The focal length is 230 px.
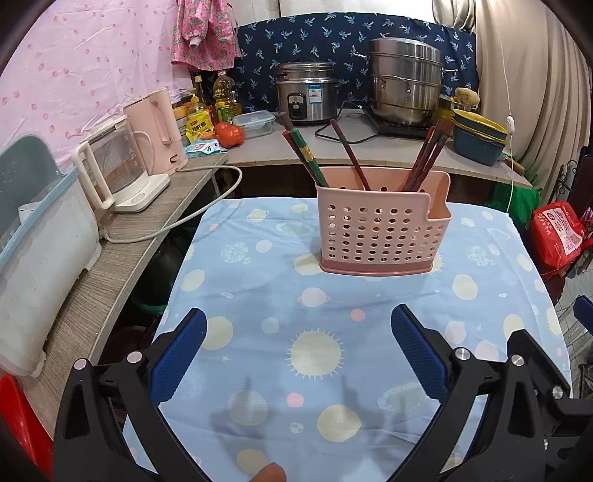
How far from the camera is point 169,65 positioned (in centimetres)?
66.9

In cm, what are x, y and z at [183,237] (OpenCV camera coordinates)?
(-34.2, -1.1, 63.0)

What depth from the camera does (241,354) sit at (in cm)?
26.1

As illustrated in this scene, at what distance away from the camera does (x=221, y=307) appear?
0.316m

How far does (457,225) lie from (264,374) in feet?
1.463

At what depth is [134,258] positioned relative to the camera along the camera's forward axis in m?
0.321

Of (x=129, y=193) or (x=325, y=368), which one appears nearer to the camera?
(x=325, y=368)

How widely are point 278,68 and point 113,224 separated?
769mm

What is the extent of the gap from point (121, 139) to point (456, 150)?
985 mm

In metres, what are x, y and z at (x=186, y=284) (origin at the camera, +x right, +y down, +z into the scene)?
(-0.190, 0.075, 0.354)

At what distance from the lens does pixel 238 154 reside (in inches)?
25.81

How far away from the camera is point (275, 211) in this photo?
1.538 ft

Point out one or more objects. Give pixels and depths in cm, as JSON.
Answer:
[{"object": "basket", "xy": [382, 230], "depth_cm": 27.4}, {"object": "chopsticks", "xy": [426, 159], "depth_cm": 24.6}, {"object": "cloth", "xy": [259, 297], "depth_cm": 32.5}]

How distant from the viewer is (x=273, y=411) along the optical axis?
204 millimetres

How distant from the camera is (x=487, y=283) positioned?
0.913 feet

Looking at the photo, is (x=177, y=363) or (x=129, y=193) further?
(x=129, y=193)

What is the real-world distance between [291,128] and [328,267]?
216 mm

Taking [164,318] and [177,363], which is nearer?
[177,363]
